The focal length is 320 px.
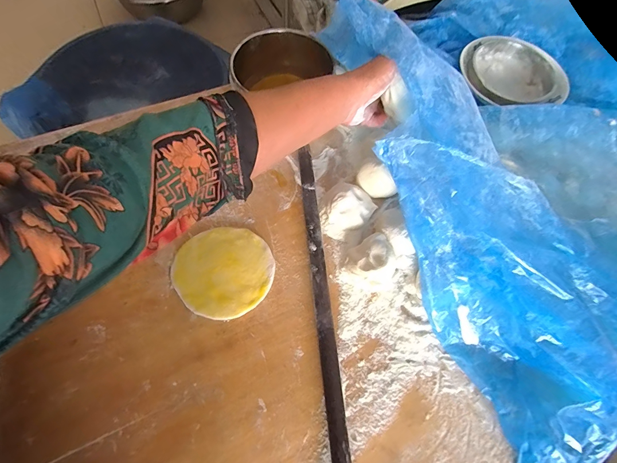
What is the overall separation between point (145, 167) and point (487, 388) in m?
0.431

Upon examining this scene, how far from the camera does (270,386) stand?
37.9 cm

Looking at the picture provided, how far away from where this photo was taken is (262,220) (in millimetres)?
466

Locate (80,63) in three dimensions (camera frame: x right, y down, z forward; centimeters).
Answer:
(-57.3, -42.1, 80.3)

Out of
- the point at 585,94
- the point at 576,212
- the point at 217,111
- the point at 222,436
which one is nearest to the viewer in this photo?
the point at 217,111

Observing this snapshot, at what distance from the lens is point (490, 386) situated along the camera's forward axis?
38.3 centimetres

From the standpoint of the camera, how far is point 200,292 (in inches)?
16.28

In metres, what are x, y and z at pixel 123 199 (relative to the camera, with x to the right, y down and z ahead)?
(-0.119, -0.021, 0.206)

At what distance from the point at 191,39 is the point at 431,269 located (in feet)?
2.748

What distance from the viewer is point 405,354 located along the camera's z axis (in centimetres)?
40.0

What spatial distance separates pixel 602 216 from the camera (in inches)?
18.16

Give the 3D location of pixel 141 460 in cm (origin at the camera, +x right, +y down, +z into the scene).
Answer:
(-18.0, 24.6, 34.3)

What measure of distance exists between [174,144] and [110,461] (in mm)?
346

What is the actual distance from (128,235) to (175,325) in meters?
0.225

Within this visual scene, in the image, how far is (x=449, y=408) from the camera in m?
0.378

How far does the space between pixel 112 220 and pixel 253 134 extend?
0.448ft

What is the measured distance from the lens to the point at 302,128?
0.337 meters

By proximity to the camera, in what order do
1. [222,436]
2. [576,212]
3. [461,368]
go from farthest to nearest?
[576,212] > [461,368] > [222,436]

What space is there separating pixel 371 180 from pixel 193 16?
99.9 centimetres

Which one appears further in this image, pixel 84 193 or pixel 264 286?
pixel 264 286

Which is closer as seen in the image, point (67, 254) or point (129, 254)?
point (67, 254)

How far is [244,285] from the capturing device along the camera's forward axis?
418mm

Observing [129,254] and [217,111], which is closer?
[129,254]
